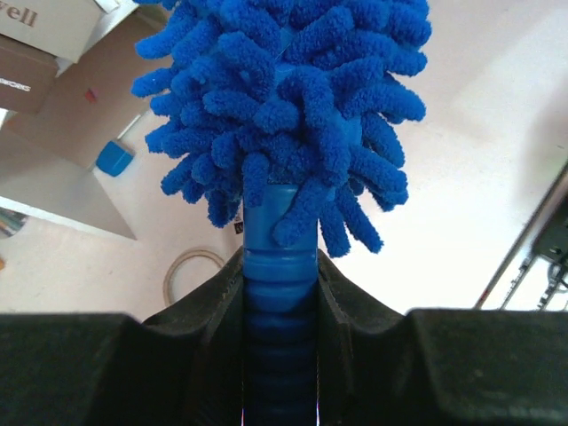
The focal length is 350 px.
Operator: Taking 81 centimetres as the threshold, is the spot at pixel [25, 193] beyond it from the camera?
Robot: no
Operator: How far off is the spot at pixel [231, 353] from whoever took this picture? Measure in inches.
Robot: approx. 3.2 inches
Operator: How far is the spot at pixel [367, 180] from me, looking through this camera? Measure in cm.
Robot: approx. 10.3 centimetres
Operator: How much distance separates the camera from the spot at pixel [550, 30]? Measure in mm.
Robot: approx. 433 millimetres
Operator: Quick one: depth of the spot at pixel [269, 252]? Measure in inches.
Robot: approx. 4.2 inches
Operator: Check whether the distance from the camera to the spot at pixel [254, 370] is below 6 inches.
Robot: yes
